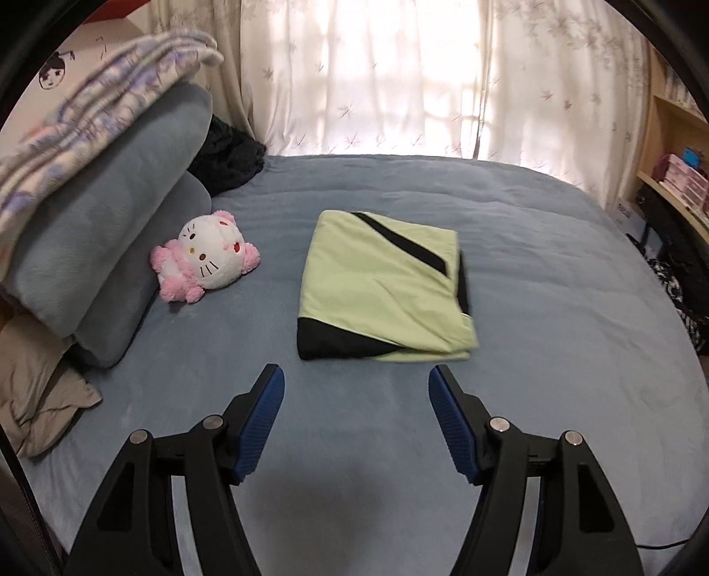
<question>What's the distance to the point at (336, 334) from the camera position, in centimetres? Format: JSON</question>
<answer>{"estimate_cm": 39}</answer>
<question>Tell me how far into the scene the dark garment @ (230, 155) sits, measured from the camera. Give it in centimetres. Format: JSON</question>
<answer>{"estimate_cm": 87}</answer>
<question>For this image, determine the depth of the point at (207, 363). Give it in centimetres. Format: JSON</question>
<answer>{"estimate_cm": 39}</answer>
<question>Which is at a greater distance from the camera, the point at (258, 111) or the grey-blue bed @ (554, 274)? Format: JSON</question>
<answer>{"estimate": "point at (258, 111)"}</answer>
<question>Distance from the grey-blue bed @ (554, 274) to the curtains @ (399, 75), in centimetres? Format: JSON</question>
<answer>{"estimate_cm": 93}</answer>
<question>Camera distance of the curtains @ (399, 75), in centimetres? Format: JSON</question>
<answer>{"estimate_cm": 79}</answer>
